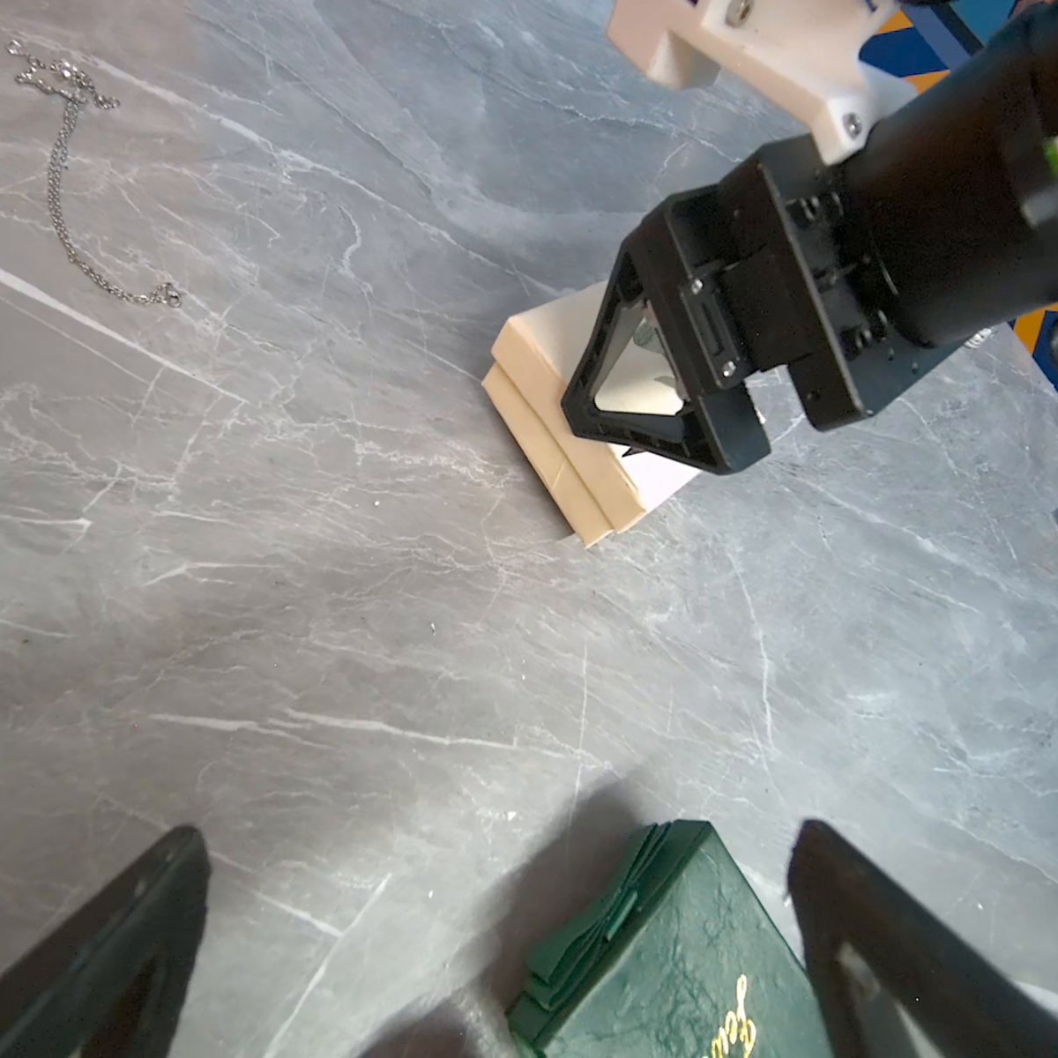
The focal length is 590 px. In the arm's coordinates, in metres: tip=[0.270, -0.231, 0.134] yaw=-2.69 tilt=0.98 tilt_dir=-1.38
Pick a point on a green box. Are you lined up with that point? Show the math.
Green box: pixel (664, 953)
Going straight down, the gripper lands at: (371, 844)
Offset right in the picture ~ 0.085 m
Offset up in the picture ~ -0.028 m
Picture right, in the arm's axes = (cos(yaw), sin(yaw)) = (cos(-2.69), sin(-2.69)) = (-0.900, -0.436)
Picture up, in the arm's axes = (-sin(yaw), cos(yaw)) = (0.436, -0.900)
Move = offset right * picture right + offset up * picture up = 0.085 * (-0.900, -0.436) + (-0.028) * (0.436, -0.900) = (-0.089, -0.012) m
Target = tip + move = (0.270, -0.231) + (-0.089, -0.012) = (0.181, -0.243) m
Distance to move = sqrt((-0.089)**2 + (-0.012)**2) = 0.090 m
Lined up (within 0.02 m)? 0.090 >= 0.02, so no
